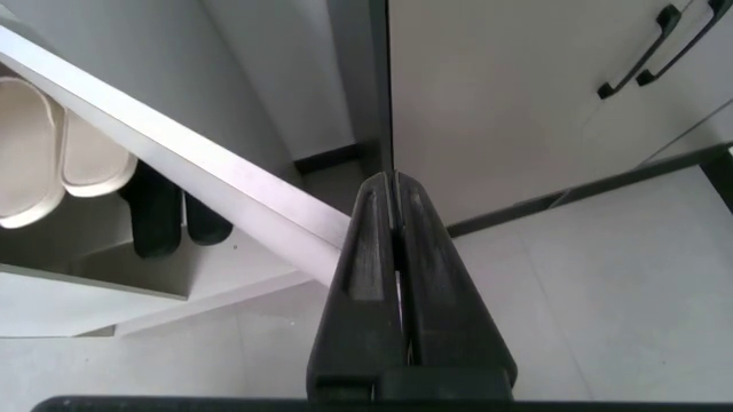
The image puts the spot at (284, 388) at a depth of 928 mm.
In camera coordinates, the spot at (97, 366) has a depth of 971 mm.
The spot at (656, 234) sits 965 mm from the camera.
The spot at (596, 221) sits 986 mm from the camera.
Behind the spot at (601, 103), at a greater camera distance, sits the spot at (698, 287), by 435 mm.
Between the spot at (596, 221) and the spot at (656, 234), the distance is 151 mm.
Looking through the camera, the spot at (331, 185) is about 1063 mm away.
